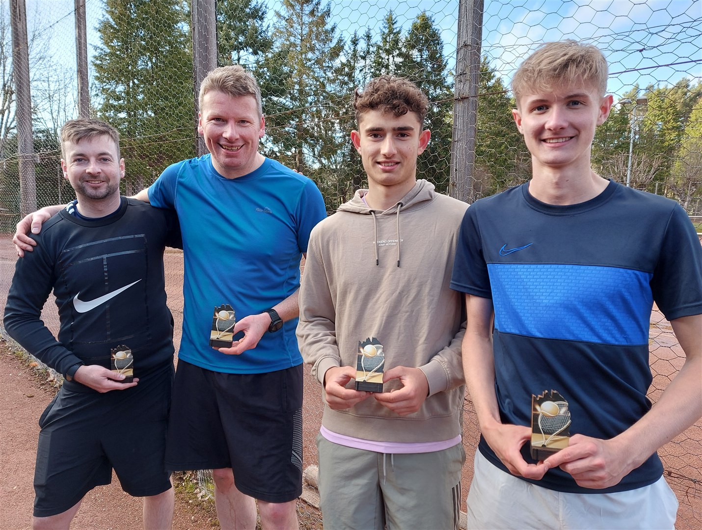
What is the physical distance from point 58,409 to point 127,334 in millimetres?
461

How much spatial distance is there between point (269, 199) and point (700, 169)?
1.93 meters

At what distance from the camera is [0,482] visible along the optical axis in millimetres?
3291

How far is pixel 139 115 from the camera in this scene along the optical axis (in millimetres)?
6270

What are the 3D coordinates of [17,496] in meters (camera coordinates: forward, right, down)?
(3.16, -2.25, 1.56)

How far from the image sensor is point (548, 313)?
4.43 feet

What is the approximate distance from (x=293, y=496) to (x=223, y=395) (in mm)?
563

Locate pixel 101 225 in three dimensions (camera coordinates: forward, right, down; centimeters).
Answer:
(223, -119, -19)

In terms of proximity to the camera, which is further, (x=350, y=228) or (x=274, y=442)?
(x=274, y=442)

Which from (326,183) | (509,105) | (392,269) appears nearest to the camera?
(392,269)

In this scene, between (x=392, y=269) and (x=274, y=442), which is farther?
(x=274, y=442)

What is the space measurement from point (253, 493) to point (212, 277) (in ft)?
3.24

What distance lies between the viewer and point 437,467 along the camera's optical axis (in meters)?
1.60

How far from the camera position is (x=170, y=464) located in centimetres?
219

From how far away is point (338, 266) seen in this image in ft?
5.74

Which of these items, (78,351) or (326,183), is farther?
(326,183)

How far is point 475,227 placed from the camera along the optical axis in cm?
154

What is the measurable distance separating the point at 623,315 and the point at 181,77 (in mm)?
5303

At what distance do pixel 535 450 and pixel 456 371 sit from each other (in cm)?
38

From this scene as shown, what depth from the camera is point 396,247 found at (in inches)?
65.7

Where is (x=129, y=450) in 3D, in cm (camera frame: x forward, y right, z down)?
(222, -105, 88)

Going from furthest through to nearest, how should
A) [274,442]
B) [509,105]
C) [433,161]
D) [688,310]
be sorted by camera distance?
[433,161]
[509,105]
[274,442]
[688,310]

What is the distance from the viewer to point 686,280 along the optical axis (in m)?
1.21
